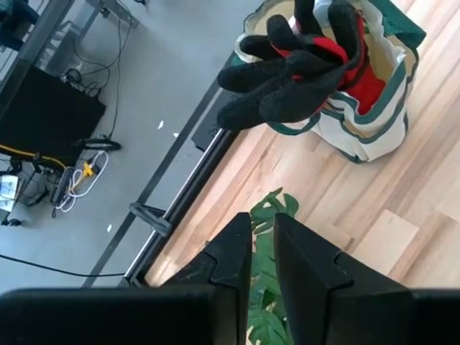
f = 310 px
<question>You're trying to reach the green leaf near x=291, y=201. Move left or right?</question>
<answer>right</answer>
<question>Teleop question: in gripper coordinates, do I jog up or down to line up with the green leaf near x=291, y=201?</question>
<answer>down</answer>
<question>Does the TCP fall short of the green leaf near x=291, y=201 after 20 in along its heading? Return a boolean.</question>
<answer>false</answer>
